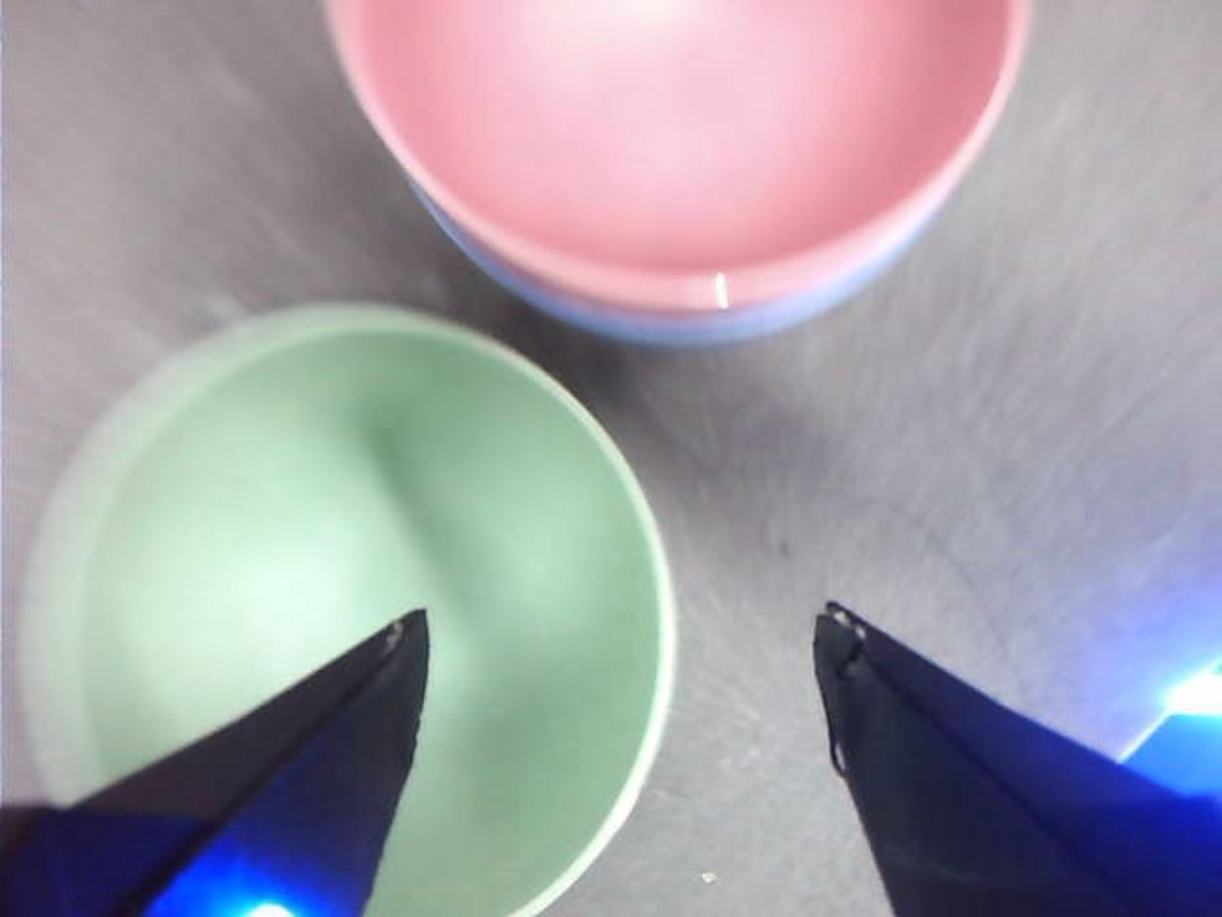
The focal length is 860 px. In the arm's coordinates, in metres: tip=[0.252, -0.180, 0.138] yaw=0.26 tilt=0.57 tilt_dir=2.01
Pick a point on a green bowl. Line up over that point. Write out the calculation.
Green bowl: pixel (337, 469)
Where the gripper would land: (662, 636)
Error right in the picture ≈ -0.100 m
Error up in the picture ≈ 0.051 m
Picture right, in the arm's axes = (cos(yaw), sin(yaw)) = (cos(0.26), sin(0.26)) = (0.966, 0.257)
Picture up, in the arm's axes = (-sin(yaw), cos(yaw)) = (-0.257, 0.966)
Move = error right · picture right + error up · picture up = -0.100 · (0.966, 0.257) + 0.051 · (-0.257, 0.966) = (-0.110, 0.024) m
Goal = tip + move = (0.252, -0.180) + (-0.110, 0.024) = (0.142, -0.156) m
Distance to move = √((-0.110)² + 0.024²) = 0.113 m
Lined up already (within 0.02 m)? 0.113 ≥ 0.02, so no
